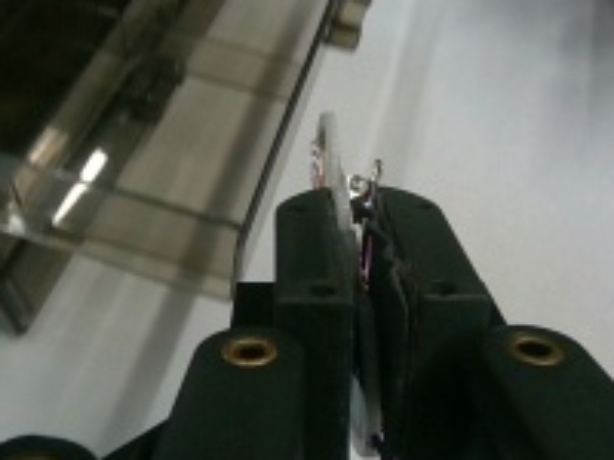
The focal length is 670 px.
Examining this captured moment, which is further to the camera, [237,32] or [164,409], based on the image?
[237,32]

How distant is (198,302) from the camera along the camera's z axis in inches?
10.09

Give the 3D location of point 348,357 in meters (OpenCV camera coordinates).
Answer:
(0.005, 0.015, 0.076)

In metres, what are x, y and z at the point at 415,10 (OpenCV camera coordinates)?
(0.060, -0.121, 0.368)

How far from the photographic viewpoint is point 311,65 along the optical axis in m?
0.203

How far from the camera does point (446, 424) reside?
80 mm

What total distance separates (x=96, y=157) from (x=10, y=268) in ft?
0.195

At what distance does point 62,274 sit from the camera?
25.9 centimetres

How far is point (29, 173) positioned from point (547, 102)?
0.258 metres

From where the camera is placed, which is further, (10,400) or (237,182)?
(237,182)

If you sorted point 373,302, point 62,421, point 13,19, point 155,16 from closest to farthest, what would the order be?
point 373,302
point 13,19
point 62,421
point 155,16

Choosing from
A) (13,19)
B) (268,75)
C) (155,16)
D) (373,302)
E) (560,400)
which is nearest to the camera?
(560,400)

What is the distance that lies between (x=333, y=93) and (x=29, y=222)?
18.2 centimetres

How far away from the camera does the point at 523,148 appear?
1.035ft

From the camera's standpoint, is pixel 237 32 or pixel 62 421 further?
pixel 237 32

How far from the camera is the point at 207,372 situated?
0.066 m

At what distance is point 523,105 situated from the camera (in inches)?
13.09

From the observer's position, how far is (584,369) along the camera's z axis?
0.222 feet

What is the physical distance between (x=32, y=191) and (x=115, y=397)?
0.091m

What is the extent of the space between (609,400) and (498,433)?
11 mm

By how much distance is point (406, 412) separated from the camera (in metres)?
0.079

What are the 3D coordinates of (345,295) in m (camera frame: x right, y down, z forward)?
(0.004, 0.007, 0.076)

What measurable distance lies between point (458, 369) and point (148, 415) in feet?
0.576
